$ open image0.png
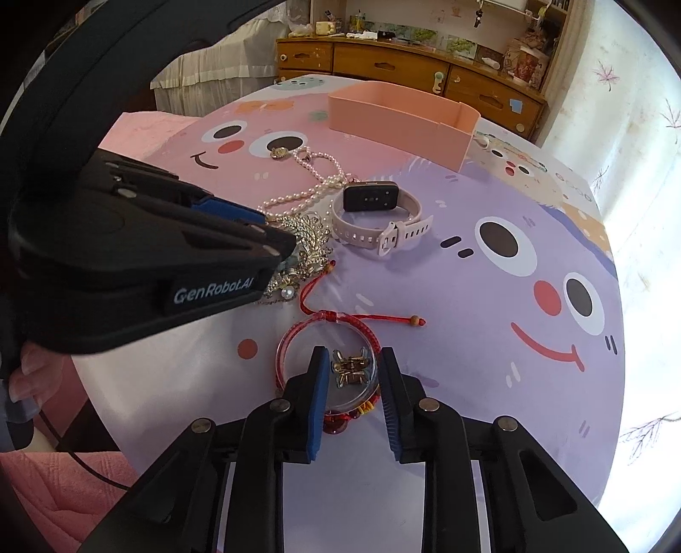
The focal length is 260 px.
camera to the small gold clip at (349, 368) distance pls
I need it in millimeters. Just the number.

133

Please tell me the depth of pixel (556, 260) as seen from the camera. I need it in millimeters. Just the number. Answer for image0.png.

198

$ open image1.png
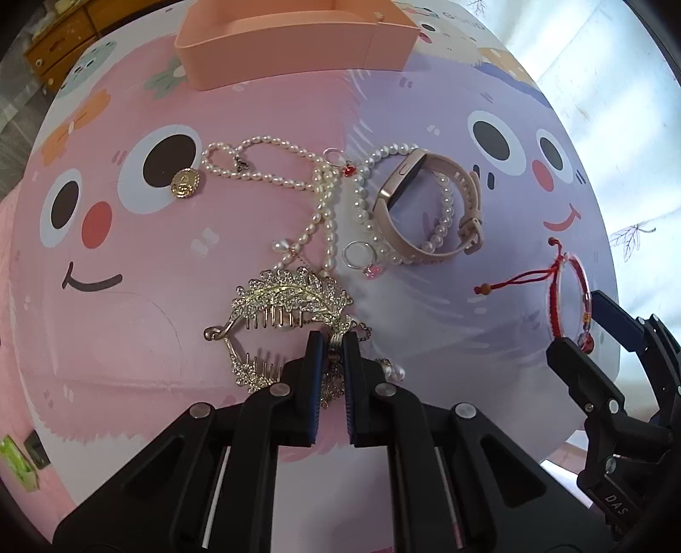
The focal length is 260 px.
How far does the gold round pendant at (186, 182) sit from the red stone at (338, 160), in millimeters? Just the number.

93

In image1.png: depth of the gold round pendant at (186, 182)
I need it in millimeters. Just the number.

132

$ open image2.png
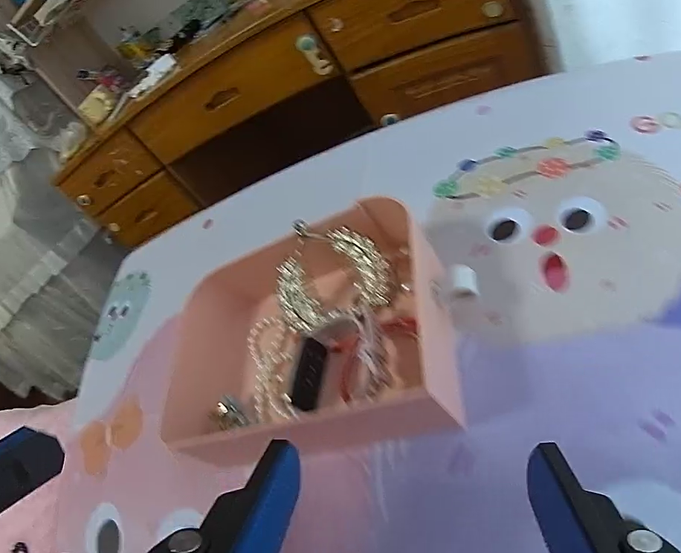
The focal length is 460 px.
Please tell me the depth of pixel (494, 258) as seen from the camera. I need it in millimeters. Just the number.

258

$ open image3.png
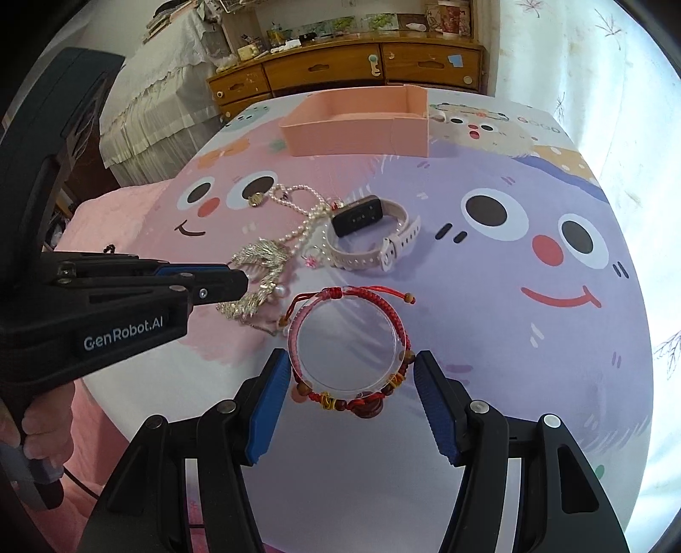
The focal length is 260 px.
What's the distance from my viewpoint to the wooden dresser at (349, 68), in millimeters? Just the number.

698

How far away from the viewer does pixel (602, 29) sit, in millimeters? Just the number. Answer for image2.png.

363

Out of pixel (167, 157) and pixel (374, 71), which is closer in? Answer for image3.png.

pixel (374, 71)

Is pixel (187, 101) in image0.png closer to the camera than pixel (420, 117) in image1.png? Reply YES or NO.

NO

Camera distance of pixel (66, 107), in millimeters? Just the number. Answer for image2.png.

1171

